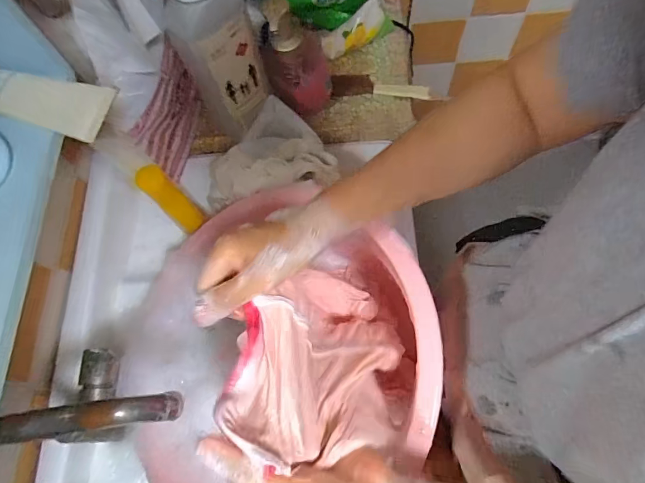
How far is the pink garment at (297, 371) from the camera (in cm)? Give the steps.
Opposite edges: (308, 268), (308, 466)
True size ≈ 19.1 cm
Size in the image = 466 − 268 = 198 px
Focal length ≈ 400 px
Distance = focal length × true size ÷ size in the image = 400 × 19.1 ÷ 198 = 38.6 cm
